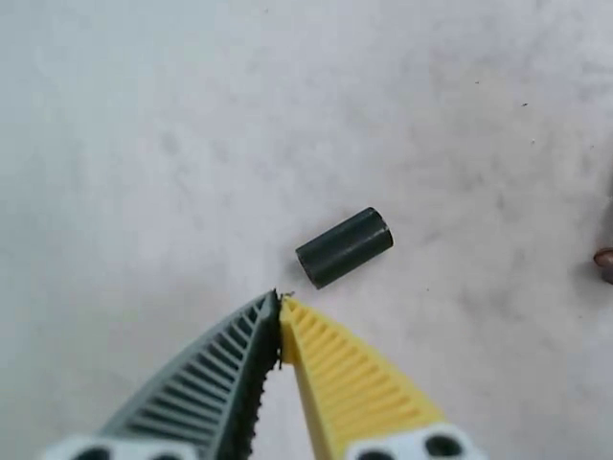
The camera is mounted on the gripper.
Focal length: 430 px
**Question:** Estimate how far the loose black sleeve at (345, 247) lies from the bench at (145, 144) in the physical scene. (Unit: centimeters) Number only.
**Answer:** 10.7

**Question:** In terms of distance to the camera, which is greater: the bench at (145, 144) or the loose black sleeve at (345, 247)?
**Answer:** bench

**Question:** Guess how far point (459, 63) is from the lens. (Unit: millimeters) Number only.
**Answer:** 207

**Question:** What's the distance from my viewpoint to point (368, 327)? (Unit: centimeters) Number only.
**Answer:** 17.0

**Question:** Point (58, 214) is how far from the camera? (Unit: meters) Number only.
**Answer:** 0.191

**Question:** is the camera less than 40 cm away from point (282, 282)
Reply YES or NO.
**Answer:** YES

